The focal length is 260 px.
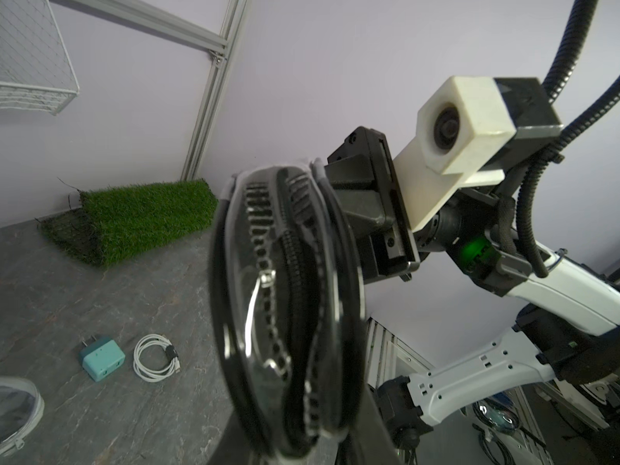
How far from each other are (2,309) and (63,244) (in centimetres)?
13.5

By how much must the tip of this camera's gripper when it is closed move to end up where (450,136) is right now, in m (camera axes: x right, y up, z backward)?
(0.057, 0.083, -0.004)

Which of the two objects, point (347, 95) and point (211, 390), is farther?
point (347, 95)

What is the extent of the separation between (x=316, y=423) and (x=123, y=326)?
1.659 feet

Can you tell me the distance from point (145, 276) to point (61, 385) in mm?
211

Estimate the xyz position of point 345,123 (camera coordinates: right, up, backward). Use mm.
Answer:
(88, 259, -665)

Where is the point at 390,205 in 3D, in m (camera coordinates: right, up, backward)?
(0.047, 0.015, -0.157)

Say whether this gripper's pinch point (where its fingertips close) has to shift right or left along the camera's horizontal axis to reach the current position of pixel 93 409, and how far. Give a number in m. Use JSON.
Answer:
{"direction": "left", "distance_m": 0.290}

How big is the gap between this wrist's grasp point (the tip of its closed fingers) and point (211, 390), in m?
0.427

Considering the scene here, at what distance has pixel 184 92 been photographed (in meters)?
0.664

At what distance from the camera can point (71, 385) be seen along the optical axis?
0.346 m

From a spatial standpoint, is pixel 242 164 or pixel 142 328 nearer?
pixel 142 328

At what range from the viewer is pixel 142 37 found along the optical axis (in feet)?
1.636

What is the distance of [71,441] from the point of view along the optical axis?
311 millimetres

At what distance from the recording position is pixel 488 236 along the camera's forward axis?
0.218 meters

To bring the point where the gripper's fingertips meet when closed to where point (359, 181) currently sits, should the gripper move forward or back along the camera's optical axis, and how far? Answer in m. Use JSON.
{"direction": "forward", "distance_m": 0.059}

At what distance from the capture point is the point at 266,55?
673 mm

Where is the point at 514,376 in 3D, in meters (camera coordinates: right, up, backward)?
(0.282, -0.186, -0.380)

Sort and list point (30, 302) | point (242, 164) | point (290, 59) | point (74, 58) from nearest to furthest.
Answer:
1. point (30, 302)
2. point (74, 58)
3. point (290, 59)
4. point (242, 164)

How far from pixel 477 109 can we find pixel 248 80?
2.454 ft

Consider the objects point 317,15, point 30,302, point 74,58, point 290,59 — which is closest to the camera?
point 30,302

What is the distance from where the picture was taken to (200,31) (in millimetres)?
582

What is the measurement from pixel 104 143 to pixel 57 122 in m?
0.098

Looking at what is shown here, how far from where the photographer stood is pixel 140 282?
507 millimetres

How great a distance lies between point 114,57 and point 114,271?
38.5 centimetres

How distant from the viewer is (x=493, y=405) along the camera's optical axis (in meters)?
0.738

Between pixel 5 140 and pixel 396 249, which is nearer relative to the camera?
pixel 396 249
